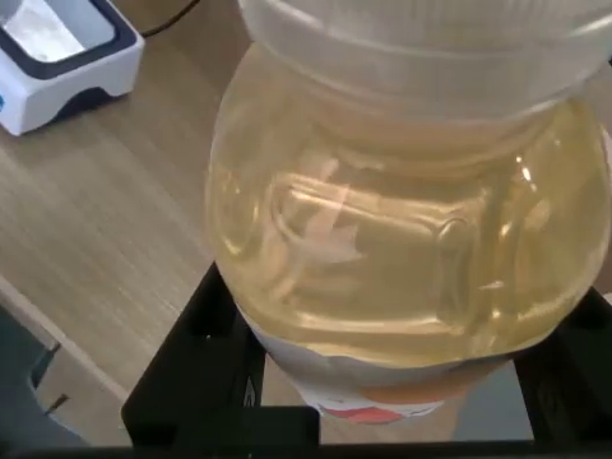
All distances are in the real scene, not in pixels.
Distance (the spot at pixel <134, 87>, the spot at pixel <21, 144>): 11.6 cm
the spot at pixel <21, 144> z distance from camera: 32.5 cm
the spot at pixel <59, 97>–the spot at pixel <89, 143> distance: 4.0 cm
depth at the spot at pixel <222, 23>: 49.4 cm
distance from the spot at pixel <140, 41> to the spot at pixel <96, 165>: 11.0 cm
